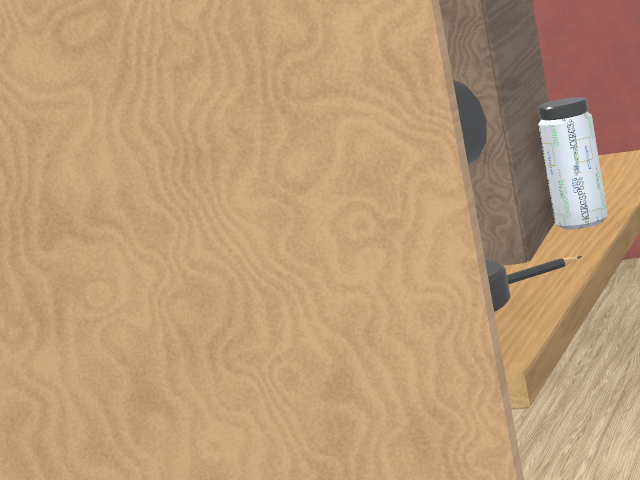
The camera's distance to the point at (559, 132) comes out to 188 cm.
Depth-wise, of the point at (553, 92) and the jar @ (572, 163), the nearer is the jar @ (572, 163).
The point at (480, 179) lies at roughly 178 cm from the camera.
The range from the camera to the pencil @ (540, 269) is 173 cm.
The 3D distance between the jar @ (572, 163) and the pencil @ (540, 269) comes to 20 cm.
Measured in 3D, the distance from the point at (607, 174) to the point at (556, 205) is 30 cm.
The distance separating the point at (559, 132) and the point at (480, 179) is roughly 15 cm.
